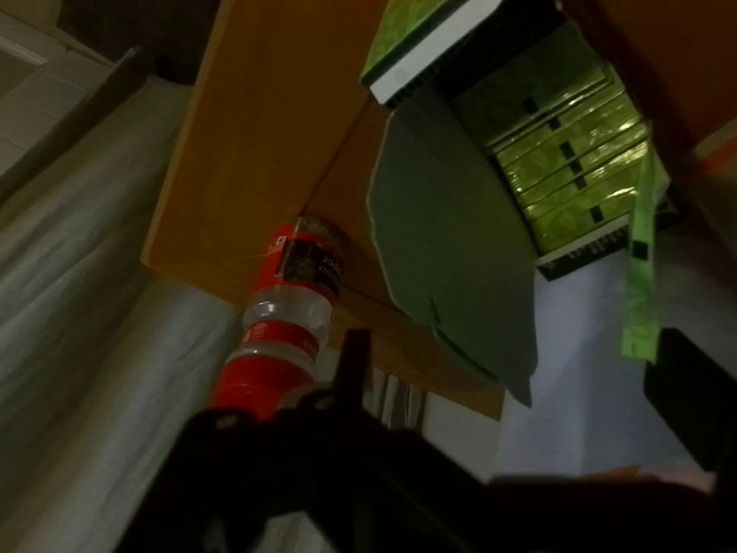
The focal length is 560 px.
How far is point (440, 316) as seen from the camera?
183mm

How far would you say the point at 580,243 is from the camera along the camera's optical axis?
0.254m

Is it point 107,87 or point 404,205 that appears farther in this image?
point 107,87

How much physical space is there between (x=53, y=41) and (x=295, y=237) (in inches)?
44.24

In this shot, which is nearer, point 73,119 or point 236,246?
point 236,246

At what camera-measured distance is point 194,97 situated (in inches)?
12.76

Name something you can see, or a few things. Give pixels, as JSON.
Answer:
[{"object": "green sachet", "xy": [642, 276]}]

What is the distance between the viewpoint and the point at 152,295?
0.958 meters

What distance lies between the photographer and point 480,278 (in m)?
0.217

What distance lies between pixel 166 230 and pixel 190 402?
0.515m

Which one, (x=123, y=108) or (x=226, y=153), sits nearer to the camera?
(x=226, y=153)

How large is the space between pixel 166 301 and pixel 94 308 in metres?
0.106

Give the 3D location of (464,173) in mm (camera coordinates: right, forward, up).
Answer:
(42, 245, 45)

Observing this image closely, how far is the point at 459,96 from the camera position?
0.856 ft

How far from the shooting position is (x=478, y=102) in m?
0.261

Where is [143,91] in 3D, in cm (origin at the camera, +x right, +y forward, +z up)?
(-49.1, 127.2, 40.6)

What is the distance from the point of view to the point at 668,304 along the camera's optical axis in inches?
10.76

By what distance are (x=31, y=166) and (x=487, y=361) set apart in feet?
3.387
